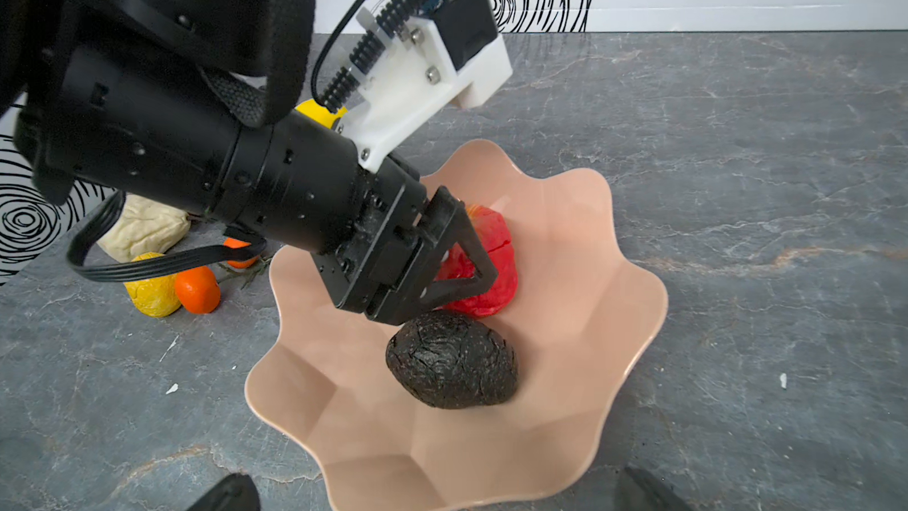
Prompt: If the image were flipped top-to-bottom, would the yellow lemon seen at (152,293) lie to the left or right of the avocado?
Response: left

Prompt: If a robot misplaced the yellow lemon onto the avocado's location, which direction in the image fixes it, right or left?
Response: left

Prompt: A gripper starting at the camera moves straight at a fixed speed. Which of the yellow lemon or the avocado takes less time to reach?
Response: the avocado

